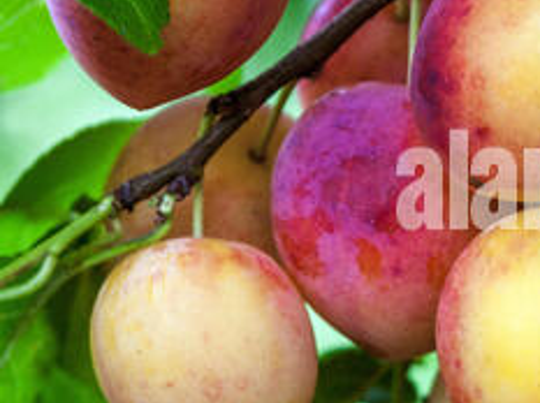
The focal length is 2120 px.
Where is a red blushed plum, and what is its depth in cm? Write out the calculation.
Pixel: (362, 221)
Edge pixels: (332, 93), (395, 357)
Size in pixels = sqrt((395 - 332)^2 + (357 - 93)^2) = 271 px
Actual size: about 4.4 cm
Distance from the camera = focal length * actual size / size in pixels = 2120 * 4.4 / 271 = 34.4 cm
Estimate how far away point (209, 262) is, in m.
0.317
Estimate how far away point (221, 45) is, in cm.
32.2
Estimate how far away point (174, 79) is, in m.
0.322
